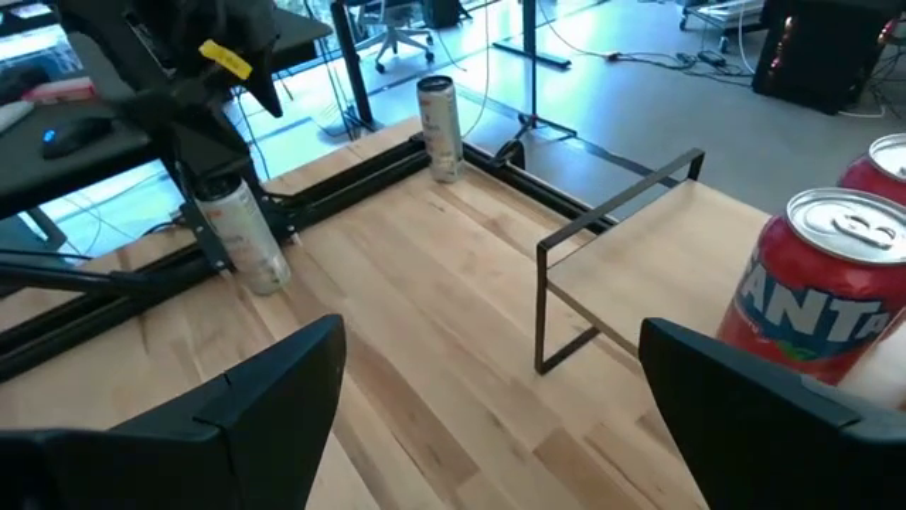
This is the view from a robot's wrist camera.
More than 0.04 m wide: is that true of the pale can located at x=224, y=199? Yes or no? yes
